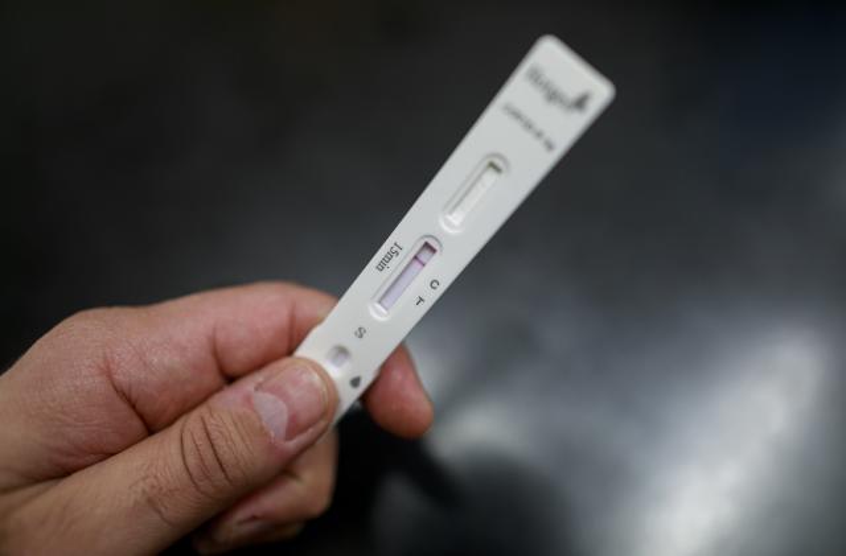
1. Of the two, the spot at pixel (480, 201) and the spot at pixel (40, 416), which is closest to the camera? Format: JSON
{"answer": "spot at pixel (480, 201)"}
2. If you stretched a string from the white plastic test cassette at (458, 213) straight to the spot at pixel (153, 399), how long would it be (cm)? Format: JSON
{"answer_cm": 9.2}
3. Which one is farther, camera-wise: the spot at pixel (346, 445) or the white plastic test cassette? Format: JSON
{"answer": "spot at pixel (346, 445)"}
